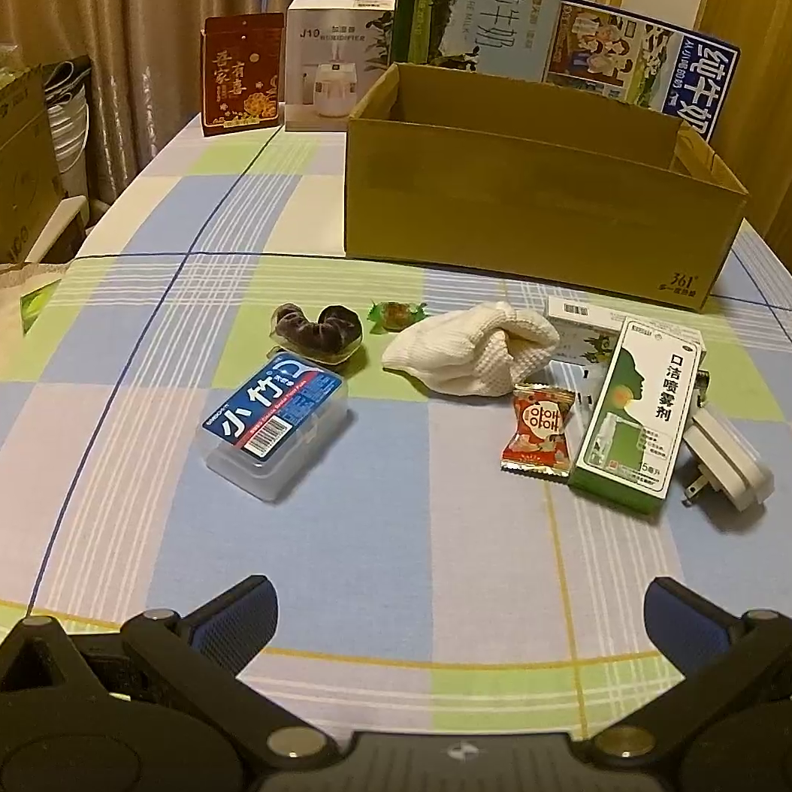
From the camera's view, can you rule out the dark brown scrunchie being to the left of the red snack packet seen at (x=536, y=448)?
No.

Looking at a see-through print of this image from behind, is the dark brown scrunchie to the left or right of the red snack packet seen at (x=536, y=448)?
Right.

